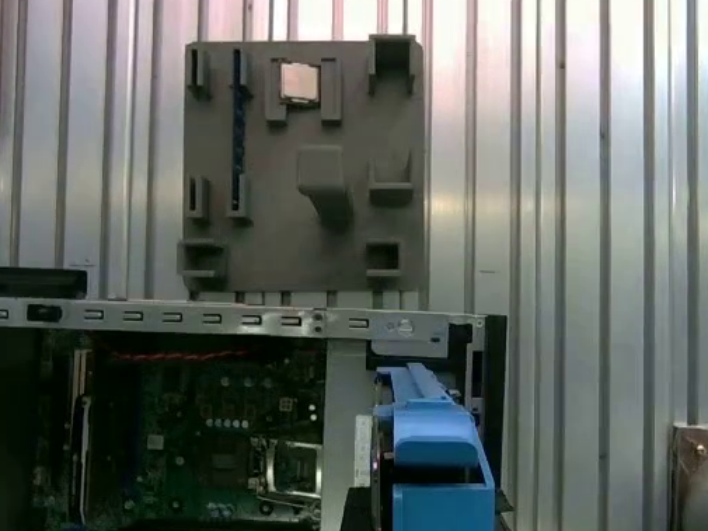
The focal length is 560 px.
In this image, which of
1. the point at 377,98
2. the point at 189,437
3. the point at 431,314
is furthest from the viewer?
the point at 377,98

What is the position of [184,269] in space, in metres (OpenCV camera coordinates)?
(-0.135, 0.004, 0.453)

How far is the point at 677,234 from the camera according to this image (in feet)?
1.573

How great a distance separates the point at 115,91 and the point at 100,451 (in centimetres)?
30.9

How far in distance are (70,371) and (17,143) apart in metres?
0.210

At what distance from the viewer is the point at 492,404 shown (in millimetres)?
305

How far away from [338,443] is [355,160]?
10.17 inches

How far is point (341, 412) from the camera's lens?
0.320 metres

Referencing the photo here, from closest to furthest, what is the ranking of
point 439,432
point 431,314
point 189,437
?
point 439,432 → point 431,314 → point 189,437

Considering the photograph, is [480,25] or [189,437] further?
[480,25]

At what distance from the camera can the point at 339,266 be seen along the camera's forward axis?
482mm

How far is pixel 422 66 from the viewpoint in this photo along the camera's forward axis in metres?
0.500

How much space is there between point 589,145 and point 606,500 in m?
0.315

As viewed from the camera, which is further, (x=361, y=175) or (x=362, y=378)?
(x=361, y=175)

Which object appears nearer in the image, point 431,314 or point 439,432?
point 439,432

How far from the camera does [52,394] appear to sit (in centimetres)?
46.9

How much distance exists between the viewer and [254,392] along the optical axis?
46.3 centimetres

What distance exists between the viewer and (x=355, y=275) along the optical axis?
48.1cm

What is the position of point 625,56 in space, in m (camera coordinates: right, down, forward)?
(0.245, -0.188, 0.496)

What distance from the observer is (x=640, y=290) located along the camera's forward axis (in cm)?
47.7

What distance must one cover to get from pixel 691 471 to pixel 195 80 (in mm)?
539

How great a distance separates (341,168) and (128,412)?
0.268 m

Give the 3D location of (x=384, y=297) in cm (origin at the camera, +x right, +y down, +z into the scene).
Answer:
(2.7, 2.8, 48.3)
